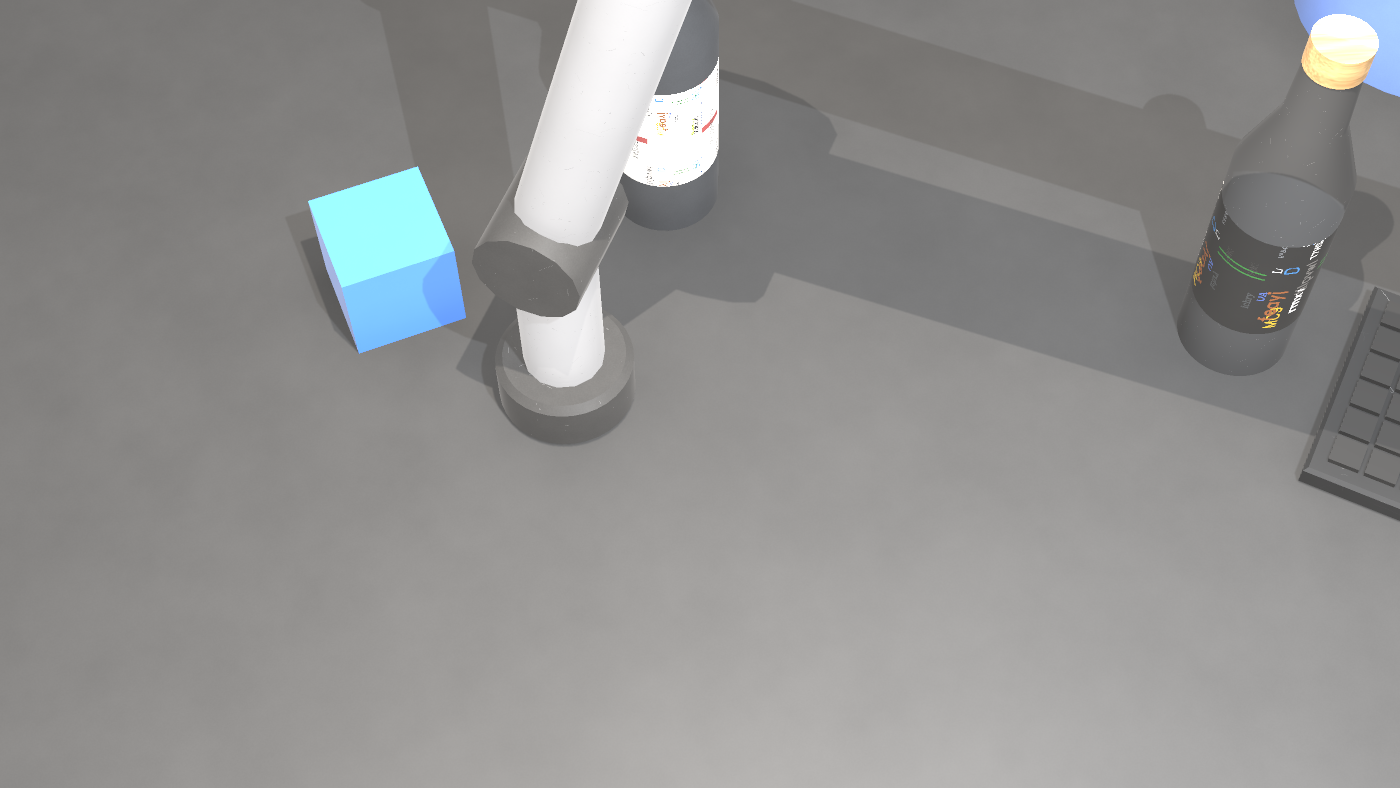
**Determine the distance from the cube at 388,259 to point 1255,8. No need to be exact. Tell me briefly.**
roughly 22 in

**Please tell me the depth of point 706,557 as seen from the camera. No need to be exact. Tell me briefly.**
Approximately 40 in.

**Could you estimate how far the cube at 388,259 is from the camera? No need to be exact. Tell me briefly.**
The cube at 388,259 sits about 41 in away.

**I'd like to know the distance between point 669,542 and the bottle at 1279,209. No need to be exact. Tell me briefly.**
13 in or so.

**Which object, the bottle at 1279,209 or point 295,191, has more distance to the camera? Tell me briefly.**
That's point 295,191.

**Camera-wise, point 1255,8 or point 364,510, which is closer? Tell me briefly.**
Point 364,510 is the nearer one.

**How far is point 669,542 from me, looking through this camera? No need to be exact. Tell me briefly.**
Somewhere near 41 in.

